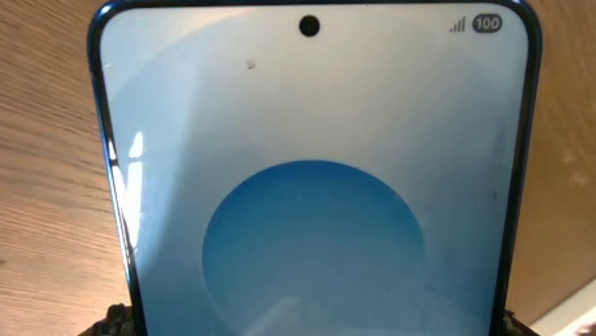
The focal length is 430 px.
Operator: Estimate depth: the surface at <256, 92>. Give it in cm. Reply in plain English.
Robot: It's 7.1cm away.
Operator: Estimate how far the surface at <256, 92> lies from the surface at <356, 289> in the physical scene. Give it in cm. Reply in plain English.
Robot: Somewhere around 4.0cm.
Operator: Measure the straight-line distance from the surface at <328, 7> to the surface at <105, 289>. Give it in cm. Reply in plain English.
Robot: I get 21.2cm.
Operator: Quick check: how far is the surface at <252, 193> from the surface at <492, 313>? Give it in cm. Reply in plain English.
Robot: Looks like 5.2cm.
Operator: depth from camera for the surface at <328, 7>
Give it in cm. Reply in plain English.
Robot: Looks like 6.7cm.
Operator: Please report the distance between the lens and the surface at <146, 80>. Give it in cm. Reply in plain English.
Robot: That's 7.2cm.
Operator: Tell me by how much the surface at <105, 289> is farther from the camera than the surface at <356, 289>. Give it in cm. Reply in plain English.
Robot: Estimated 14.8cm.
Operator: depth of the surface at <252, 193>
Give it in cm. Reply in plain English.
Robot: The depth is 7.6cm.
